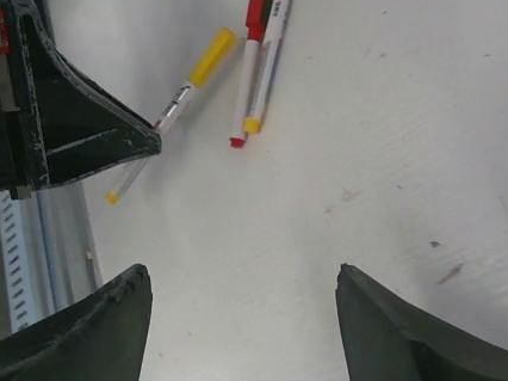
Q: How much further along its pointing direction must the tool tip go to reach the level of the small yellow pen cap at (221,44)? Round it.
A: Approximately 8 in
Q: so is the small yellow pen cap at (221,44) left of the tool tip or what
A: Yes
